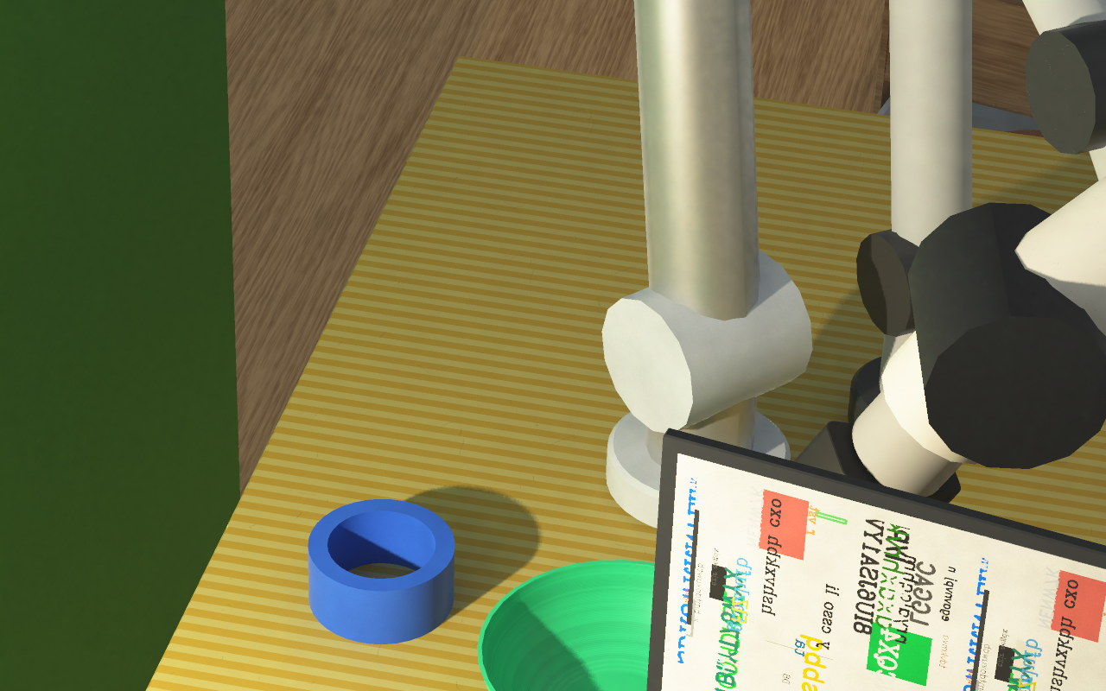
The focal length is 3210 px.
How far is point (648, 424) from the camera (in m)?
2.32
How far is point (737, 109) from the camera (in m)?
2.21
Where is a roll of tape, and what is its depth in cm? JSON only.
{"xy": [381, 599], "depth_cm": 221.4}
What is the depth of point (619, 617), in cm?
223.4
